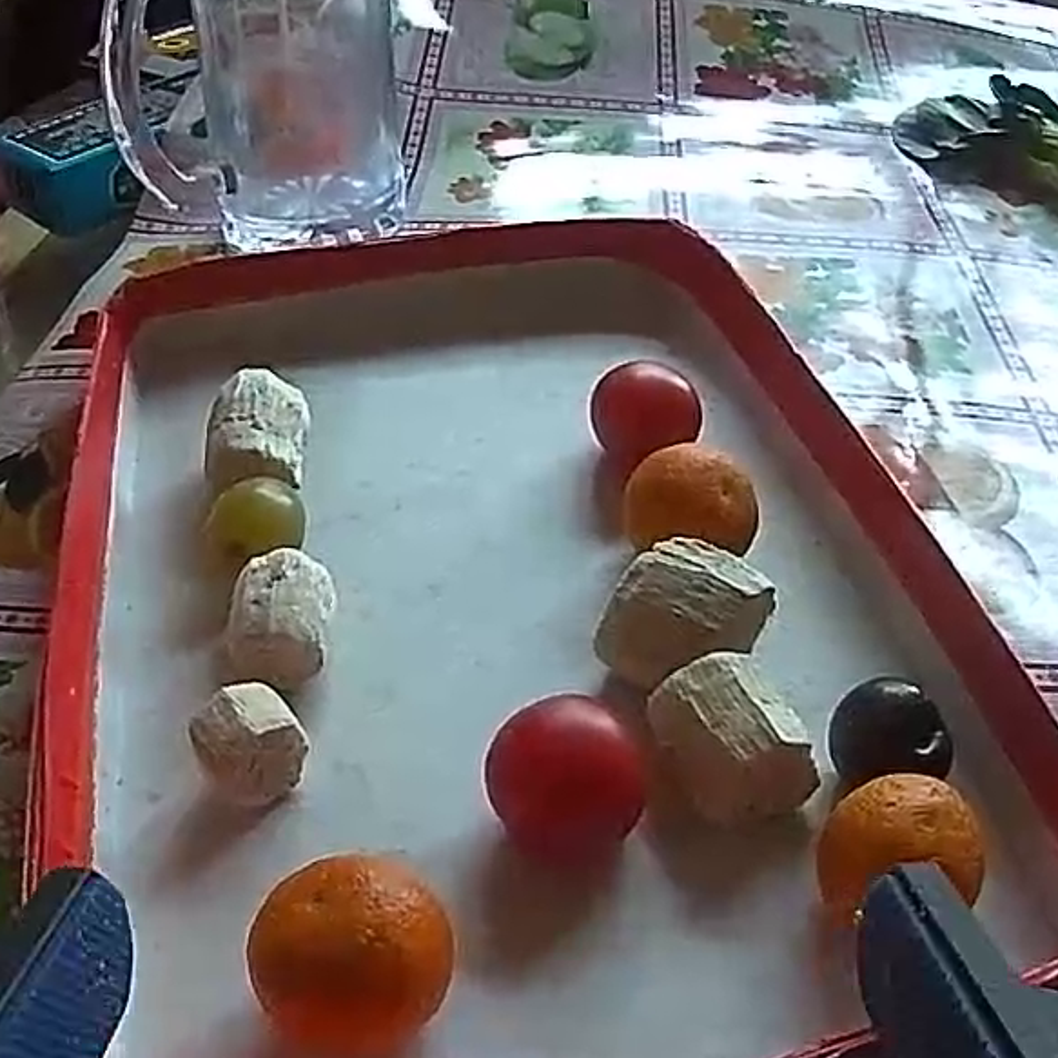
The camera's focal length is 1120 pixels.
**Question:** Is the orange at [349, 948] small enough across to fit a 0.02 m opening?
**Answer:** no

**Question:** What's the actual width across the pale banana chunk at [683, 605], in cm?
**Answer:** 3.0

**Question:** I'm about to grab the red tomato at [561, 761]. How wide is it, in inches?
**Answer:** 1.2

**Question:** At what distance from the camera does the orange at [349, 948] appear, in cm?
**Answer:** 18.0

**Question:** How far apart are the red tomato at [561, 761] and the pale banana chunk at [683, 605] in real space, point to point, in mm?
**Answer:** 49

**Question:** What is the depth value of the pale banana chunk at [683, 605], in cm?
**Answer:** 24.2

